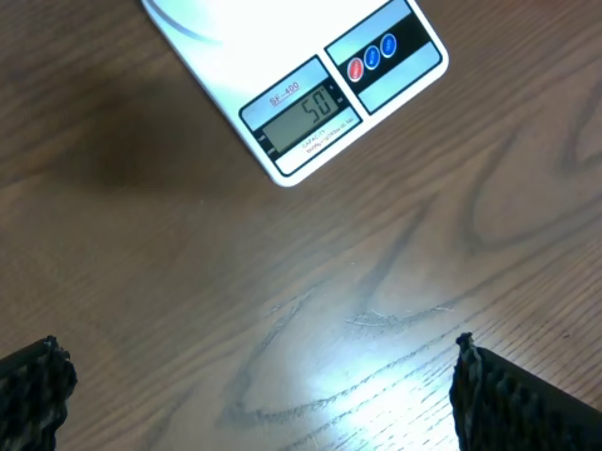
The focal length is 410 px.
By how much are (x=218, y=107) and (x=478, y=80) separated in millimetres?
192

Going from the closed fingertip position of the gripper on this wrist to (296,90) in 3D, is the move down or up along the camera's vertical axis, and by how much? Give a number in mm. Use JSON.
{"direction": "up", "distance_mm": 124}

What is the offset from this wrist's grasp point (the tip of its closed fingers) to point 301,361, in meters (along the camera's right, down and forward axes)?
(0.009, 0.061, 0.190)

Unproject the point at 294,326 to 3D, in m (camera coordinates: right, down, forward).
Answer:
(-0.005, 0.071, 0.285)

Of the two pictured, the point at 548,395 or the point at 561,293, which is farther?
the point at 561,293

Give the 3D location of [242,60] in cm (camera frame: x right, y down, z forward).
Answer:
(-3.9, -10.9, 26.6)

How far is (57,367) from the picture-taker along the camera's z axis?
8.5 centimetres

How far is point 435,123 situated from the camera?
1.001 feet

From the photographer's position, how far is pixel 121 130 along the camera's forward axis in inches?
10.88

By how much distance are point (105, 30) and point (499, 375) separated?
1.030ft

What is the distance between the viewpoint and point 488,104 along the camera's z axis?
31.1 cm

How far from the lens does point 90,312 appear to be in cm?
26.8

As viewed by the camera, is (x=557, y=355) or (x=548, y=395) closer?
(x=548, y=395)

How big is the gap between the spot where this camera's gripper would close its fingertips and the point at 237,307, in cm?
19.1

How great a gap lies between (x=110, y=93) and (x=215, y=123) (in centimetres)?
7.7

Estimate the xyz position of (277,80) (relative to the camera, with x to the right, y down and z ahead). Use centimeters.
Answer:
(-1.6, -9.6, 27.0)

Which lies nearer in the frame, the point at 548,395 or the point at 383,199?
the point at 548,395

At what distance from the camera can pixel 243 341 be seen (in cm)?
28.0

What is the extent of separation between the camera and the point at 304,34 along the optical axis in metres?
0.272

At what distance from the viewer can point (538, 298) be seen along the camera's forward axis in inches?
12.16

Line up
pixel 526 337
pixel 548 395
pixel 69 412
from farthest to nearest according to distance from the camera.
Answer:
pixel 526 337, pixel 69 412, pixel 548 395

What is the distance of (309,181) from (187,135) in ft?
0.301

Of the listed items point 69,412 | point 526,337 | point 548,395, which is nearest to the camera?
point 548,395

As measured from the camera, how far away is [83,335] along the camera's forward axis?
0.267 m

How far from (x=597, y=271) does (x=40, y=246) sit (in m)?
0.400

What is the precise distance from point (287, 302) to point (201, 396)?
8.8cm

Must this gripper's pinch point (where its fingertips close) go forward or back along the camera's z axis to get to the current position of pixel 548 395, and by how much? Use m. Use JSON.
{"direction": "back", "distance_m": 0.023}
